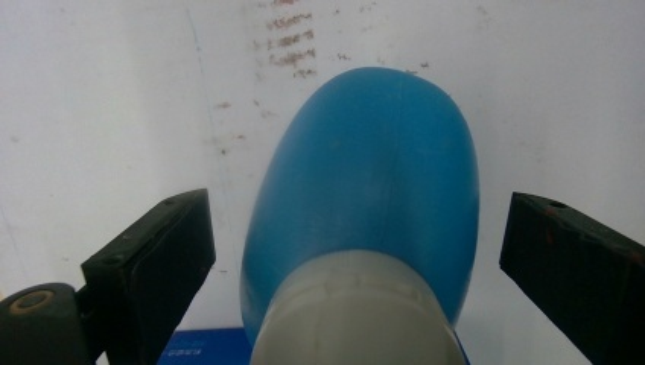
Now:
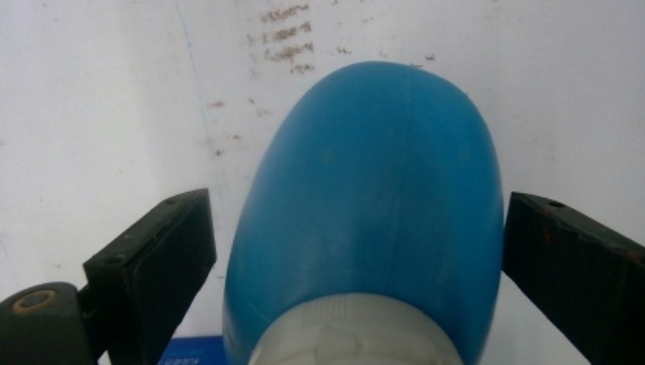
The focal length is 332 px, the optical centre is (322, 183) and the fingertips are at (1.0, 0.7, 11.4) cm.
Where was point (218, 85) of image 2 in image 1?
[225, 88]
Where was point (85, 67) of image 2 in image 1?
[99, 69]
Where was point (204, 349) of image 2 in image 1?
[205, 340]
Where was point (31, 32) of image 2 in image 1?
[48, 34]
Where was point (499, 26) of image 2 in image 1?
[489, 37]
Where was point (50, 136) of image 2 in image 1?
[62, 133]
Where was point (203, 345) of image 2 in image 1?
[204, 337]
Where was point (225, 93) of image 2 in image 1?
[231, 95]
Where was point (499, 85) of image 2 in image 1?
[489, 92]
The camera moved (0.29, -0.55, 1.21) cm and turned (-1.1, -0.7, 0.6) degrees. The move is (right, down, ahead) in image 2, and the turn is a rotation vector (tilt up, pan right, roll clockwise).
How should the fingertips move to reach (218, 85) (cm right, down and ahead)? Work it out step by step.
Same point in image 1: (225, 88)
Lens distortion: small
Corrected for the turn = (225, 88) rotated by (1.1, 0.7, -0.6) degrees = (228, 82)
Disparity in x = 228 - 218 = 10 px
Pixels from centre = 228 - 322 = -94 px
Depth = (focal length * move right - pixels from centre * move ahead) / disparity = (332 * 0.29 - (-94) * 1.21) / 10 = (96.28 - (-113.74)) / 10 = 210.02 / 10 = 21.0 cm
Right of the camera = (x - centre x) * depth / focal length = (218 - 322) * 21.0 / 332 = -6.6 cm
Down from the camera = (y - centre y) * depth / focal length = (85 - 183) * 21.0 / 332 = -6.2 cm
Offset = (right, down, depth) - fingertips = (-6.6, -6.2, 21.0) - (1.0, 0.7, 11.4) = (-7.6, -6.9, 9.6) cm
Between the fingers? no
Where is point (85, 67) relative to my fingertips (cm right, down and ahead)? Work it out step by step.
Same point in image 1: (99, 69)
Lens distortion: small
Corrected for the turn = (99, 69) rotated by (1.1, 0.7, -0.6) degrees = (102, 65)
Disparity in x = 102 - 85 = 17 px
Pixels from centre = 102 - 322 = -220 px
Depth = (focal length * move right - pixels from centre * move ahead) / disparity = (332 * 0.29 - (-220) * 1.21) / 17 = (96.28 - (-266.2)) / 17 = 362.48 / 17 = 21.3 cm
Right of the camera: about -15.4 cm
Down from the camera: about -7.5 cm
Offset = (right, down, depth) - fingertips = (-15.4, -7.5, 21.3) - (1.0, 0.7, 11.4) = (-16.4, -8.2, 9.9) cm
Between the fingers? no
